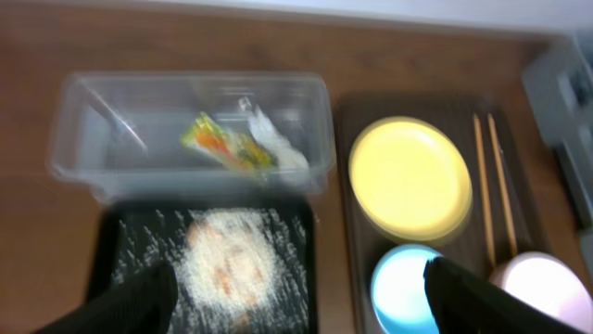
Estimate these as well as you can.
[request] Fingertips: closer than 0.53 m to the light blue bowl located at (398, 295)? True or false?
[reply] True.
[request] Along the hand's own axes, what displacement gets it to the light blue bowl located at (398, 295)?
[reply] Right 0.135 m, then down 0.260 m, then forward 0.217 m.
